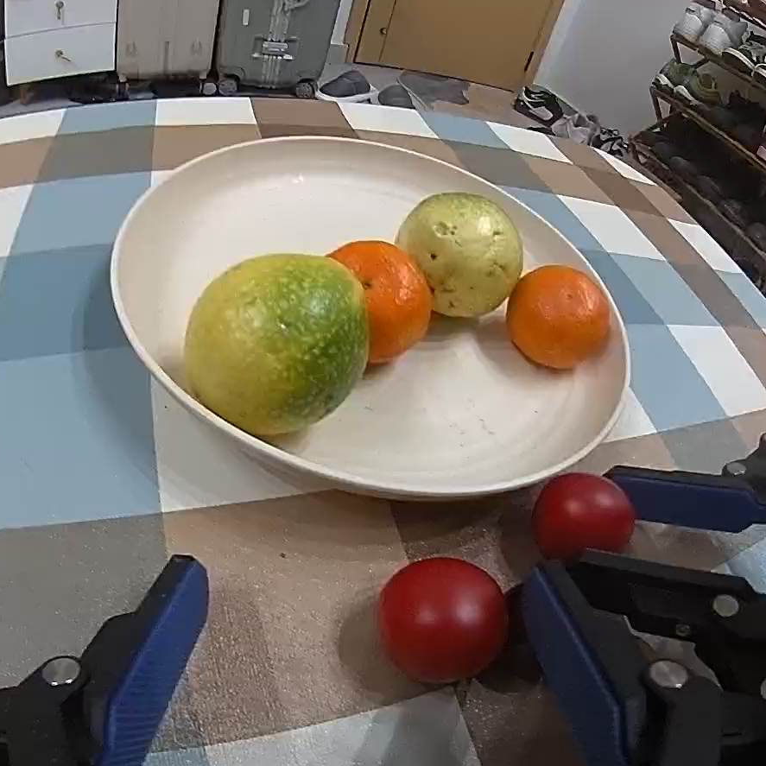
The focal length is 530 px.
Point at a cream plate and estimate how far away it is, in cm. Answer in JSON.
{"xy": [463, 418], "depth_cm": 18.1}
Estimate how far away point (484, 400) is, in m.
0.188
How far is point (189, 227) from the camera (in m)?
0.200
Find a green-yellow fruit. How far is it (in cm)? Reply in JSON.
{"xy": [275, 351], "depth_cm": 12.2}
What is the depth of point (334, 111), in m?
0.332
